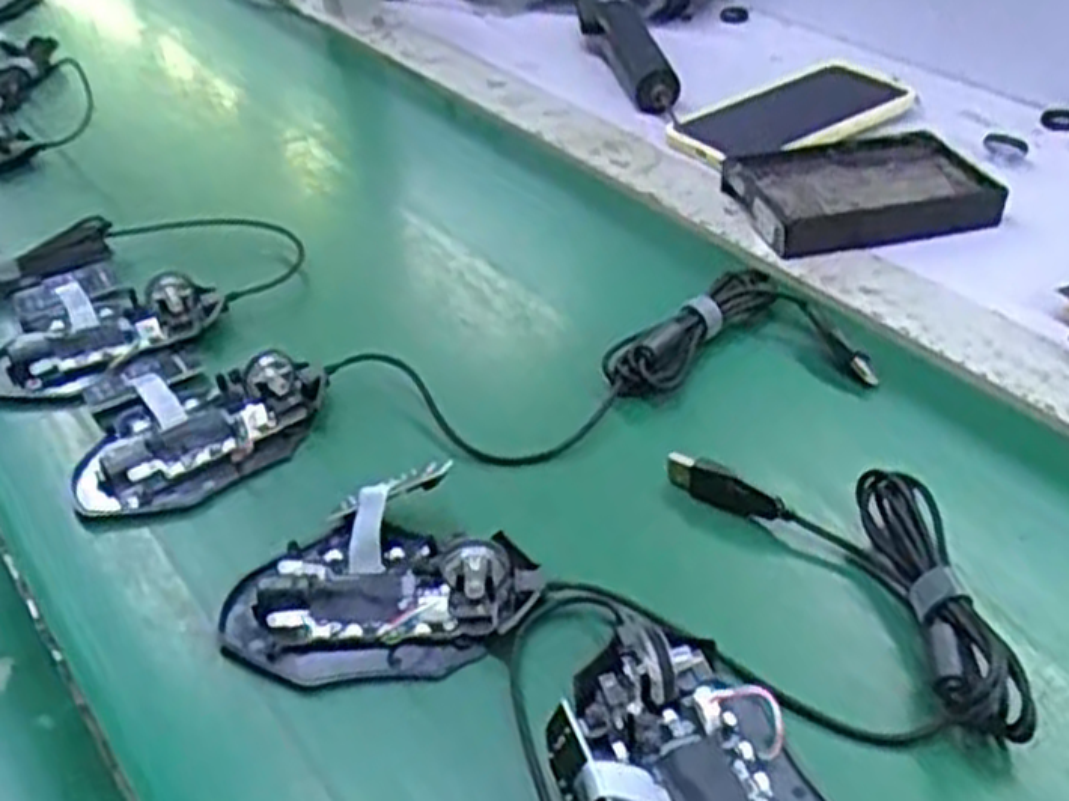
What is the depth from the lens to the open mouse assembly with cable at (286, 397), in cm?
53.0
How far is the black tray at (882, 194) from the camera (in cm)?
67.0
